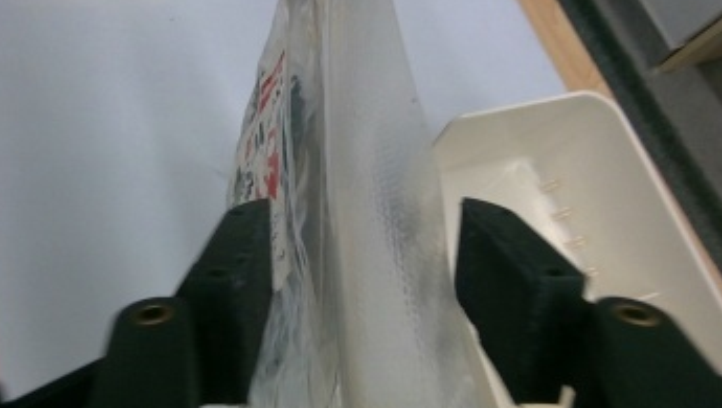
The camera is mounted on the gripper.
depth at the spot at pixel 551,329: 0.075 meters
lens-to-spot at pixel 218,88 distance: 0.363 meters
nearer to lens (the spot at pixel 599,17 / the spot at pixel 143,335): the spot at pixel 143,335
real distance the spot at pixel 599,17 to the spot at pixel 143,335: 1.650 meters
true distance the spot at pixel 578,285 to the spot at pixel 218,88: 0.343 meters
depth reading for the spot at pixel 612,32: 1.406 meters
